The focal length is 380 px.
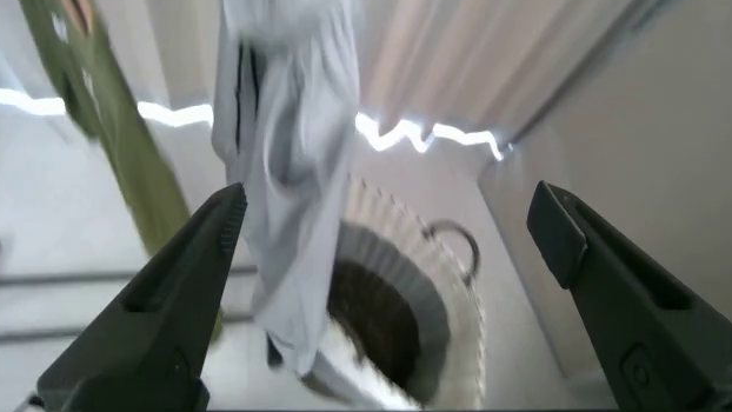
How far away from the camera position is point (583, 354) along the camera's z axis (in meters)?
1.182

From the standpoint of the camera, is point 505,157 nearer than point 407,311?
No

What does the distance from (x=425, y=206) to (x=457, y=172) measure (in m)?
0.270

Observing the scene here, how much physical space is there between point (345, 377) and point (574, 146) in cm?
105.0

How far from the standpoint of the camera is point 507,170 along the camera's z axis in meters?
1.527

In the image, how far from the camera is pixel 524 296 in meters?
1.391

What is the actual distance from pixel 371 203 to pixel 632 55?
0.904m

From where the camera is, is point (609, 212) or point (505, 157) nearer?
point (609, 212)

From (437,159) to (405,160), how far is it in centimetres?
15.9

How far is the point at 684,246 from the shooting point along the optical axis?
0.948 metres

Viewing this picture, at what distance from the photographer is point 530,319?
52.74 inches

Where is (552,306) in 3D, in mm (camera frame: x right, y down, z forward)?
(638, 346, 1291)

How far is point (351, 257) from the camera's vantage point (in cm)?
104.6

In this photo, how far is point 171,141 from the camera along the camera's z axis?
1270 millimetres

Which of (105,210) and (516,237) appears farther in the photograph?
(516,237)

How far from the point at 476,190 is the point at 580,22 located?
70.6cm

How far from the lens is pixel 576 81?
1391mm

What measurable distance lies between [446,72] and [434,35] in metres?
0.168

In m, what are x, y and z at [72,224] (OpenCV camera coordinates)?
(-0.839, 0.052, 1.040)

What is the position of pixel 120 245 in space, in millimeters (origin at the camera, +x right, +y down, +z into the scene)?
(-705, 113, 1051)

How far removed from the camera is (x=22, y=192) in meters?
1.040
